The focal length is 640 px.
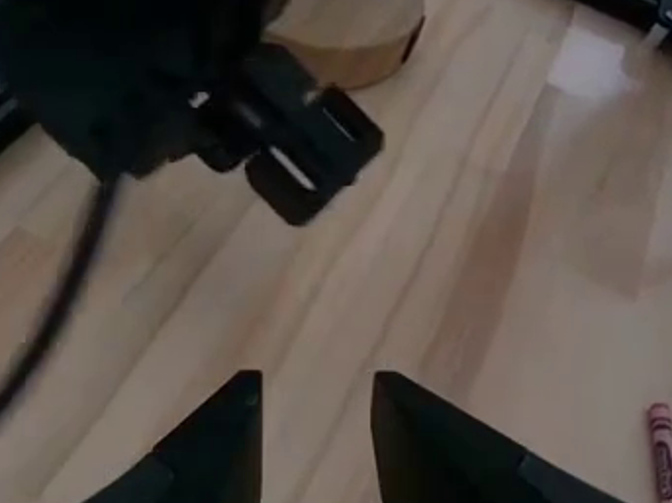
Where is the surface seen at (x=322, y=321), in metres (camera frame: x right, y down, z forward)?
(-0.008, 0.035, 0.316)

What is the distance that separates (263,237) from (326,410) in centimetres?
10.0

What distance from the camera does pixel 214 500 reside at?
6.0cm

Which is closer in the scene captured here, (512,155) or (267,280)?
(267,280)

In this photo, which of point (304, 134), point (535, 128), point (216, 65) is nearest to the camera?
point (216, 65)

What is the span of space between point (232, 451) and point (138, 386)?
0.22 m

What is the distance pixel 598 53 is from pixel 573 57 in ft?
0.08

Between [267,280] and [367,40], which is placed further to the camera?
[367,40]

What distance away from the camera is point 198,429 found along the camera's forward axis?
78 mm

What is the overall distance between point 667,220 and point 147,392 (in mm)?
331

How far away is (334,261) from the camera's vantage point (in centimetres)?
34.0

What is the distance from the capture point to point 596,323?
0.36 m

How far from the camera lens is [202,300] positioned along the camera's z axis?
307 millimetres

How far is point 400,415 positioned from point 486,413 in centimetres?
23.5

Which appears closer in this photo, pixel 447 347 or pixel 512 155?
pixel 447 347

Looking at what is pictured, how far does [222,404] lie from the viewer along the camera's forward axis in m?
0.09

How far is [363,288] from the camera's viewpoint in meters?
0.33

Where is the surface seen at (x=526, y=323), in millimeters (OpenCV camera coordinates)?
(99, 39, 345)

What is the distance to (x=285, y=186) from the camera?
237 mm

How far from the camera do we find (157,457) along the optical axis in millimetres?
70

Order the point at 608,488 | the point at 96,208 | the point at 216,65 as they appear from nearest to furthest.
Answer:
the point at 216,65 → the point at 608,488 → the point at 96,208

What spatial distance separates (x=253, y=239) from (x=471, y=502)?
27.5cm

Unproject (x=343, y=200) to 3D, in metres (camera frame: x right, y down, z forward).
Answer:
(0.003, -0.028, 0.365)
